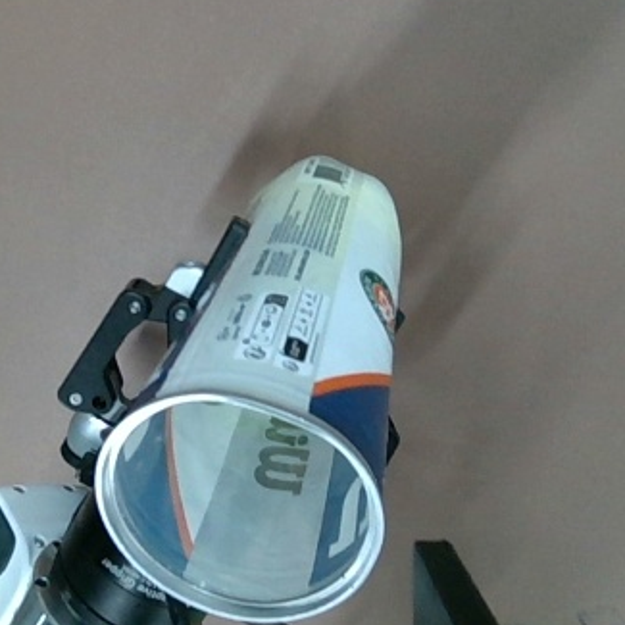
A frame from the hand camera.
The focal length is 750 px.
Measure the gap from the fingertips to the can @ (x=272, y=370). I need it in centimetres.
Approx. 4.6 centimetres
